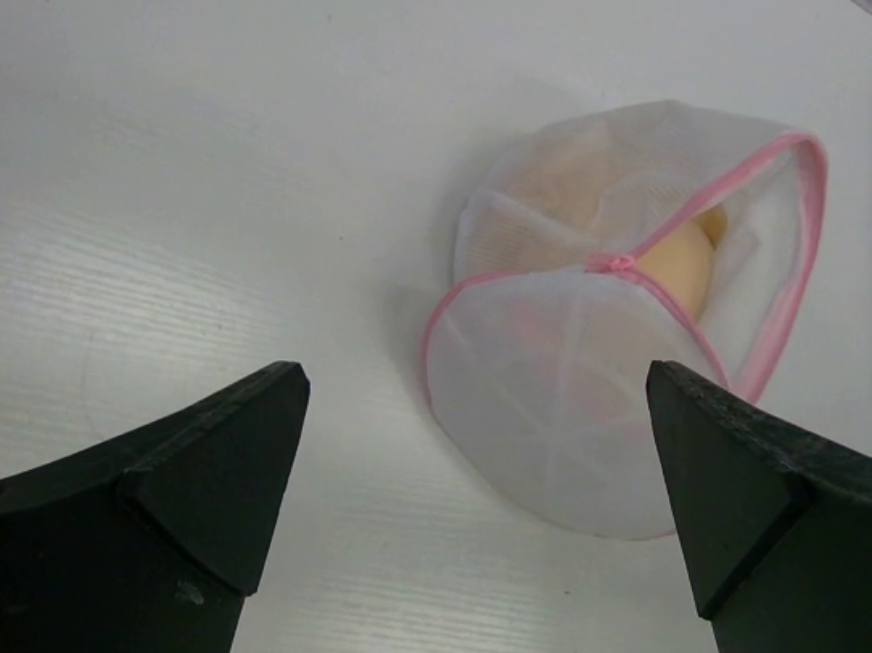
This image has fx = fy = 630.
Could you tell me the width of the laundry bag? 18.4 centimetres.
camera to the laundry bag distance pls 28.2 centimetres.
